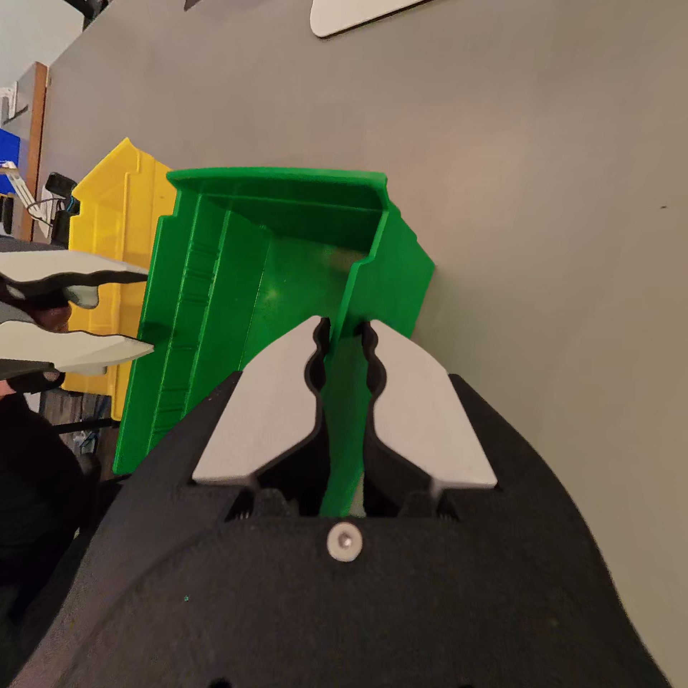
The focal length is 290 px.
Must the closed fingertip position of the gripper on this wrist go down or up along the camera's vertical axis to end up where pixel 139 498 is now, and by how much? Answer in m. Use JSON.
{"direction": "down", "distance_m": 0.041}

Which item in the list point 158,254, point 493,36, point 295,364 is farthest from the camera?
point 158,254

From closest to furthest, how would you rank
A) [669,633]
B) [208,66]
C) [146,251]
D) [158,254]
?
1. [669,633]
2. [158,254]
3. [146,251]
4. [208,66]

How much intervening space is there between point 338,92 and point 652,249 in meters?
0.267

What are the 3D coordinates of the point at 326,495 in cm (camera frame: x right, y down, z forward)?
(-1.1, 9.5, 18.0)

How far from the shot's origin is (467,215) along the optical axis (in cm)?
19.1

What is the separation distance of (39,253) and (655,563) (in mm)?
413

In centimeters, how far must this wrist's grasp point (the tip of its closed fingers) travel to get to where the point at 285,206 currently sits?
11.0

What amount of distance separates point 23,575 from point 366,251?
53.6 centimetres

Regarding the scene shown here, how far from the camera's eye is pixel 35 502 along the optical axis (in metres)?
0.364

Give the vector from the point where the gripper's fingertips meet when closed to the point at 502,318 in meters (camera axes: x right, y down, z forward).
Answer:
(0.096, -0.006, 0.033)

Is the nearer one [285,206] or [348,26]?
[285,206]

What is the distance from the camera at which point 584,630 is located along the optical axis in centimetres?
4.1

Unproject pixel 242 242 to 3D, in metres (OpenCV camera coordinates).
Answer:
(-0.098, -0.098, 0.278)

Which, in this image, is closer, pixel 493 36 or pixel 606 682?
pixel 606 682

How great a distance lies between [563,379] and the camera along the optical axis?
6.21 inches

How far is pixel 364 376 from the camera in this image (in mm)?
167

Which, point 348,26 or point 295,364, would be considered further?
point 348,26

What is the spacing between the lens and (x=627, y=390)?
0.468 feet

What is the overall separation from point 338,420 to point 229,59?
0.484 meters

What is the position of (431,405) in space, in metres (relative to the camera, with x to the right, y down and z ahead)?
(0.025, 0.017, 0.082)

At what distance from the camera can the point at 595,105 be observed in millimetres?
154

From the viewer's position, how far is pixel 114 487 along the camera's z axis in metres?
0.608

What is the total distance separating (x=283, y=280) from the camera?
0.286 m

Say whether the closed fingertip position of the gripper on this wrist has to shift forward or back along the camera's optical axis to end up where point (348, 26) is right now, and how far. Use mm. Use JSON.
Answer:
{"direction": "forward", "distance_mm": 109}

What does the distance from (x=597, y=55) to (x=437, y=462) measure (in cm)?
23.2

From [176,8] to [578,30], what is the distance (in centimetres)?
63.7
